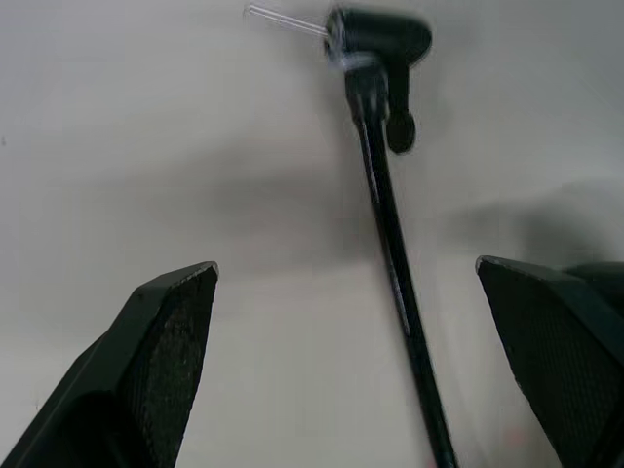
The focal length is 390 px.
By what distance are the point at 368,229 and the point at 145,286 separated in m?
0.077

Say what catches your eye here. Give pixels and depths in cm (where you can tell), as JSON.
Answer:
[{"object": "needle", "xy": [283, 19]}, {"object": "thin black hose", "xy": [391, 245], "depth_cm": 13.1}]

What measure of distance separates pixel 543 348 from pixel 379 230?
0.065 metres

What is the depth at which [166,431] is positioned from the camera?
0.068 m

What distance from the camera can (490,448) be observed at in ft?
0.412

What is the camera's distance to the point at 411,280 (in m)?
0.130

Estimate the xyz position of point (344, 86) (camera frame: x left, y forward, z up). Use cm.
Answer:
(-1.1, 13.1, 5.0)

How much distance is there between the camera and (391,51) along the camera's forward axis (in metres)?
0.122

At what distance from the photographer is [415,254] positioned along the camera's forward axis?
0.430ft

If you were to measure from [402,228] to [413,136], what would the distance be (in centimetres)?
3.1

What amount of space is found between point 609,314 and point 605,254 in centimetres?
8.8

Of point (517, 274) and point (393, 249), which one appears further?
point (393, 249)

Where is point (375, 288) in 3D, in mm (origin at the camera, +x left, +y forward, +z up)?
(-21, 131, -18)

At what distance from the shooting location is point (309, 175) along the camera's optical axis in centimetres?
13.3

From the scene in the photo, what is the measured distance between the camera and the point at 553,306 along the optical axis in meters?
0.071

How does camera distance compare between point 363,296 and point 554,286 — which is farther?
point 363,296

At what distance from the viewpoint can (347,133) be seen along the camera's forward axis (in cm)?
13.2

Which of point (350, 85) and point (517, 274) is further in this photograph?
point (350, 85)
